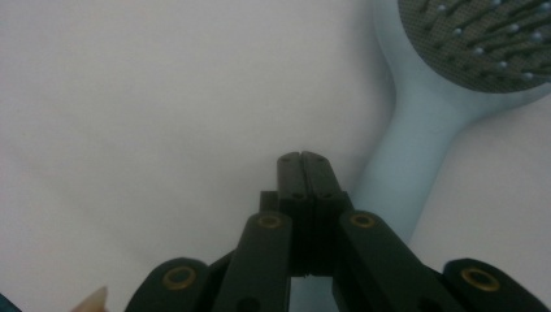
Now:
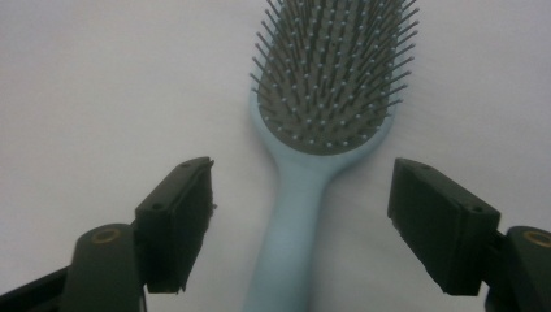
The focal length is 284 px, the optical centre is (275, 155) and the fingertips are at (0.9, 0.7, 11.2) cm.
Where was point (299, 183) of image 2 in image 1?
[432, 121]
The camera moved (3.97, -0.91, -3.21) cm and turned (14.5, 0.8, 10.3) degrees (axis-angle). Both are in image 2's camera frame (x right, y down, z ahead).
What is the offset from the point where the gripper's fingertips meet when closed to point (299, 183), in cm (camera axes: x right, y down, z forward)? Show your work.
Same point in image 1: (432, 121)
Lens distortion: small
With the camera's turn undone = (432, 121) rotated by (-14.5, -0.8, -10.3) degrees = (423, 166)
Disparity in x = 423 - 299 = 124 px
Pixels from centre = 423 - 275 = 148 px
Depth = (focal length * move right - pixels from centre * move ahead) / disparity = (284 * 3.97 - 148 * (-3.21)) / 124 = (1127.48 - (-475.08)) / 124 = 1602.56 / 124 = 12.9 cm
Right of the camera = (x - centre x) * depth / focal length = (299 - 275) * 12.9 / 284 = 1.1 cm
Down from the camera = (y - centre y) * depth / focal length = (183 - 155) * 12.9 / 284 = 1.3 cm
Offset = (right, down, depth) - fingertips = (1.1, 1.3, 12.9) - (0.9, 0.7, 11.2) = (0.2, 0.6, 1.7) cm
Between the fingers? maybe
